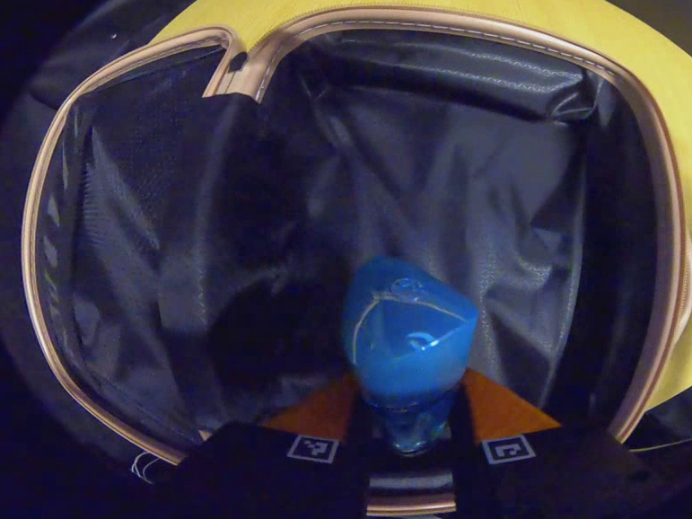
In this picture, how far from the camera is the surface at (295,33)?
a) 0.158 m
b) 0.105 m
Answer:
b
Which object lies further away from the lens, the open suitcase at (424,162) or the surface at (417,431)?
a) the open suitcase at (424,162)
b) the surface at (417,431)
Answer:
a
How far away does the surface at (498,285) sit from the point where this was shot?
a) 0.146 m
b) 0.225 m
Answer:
a
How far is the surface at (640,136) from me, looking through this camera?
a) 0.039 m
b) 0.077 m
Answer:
b
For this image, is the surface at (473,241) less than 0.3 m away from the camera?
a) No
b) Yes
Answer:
b
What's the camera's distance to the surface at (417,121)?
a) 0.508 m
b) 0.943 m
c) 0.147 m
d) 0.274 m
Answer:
c
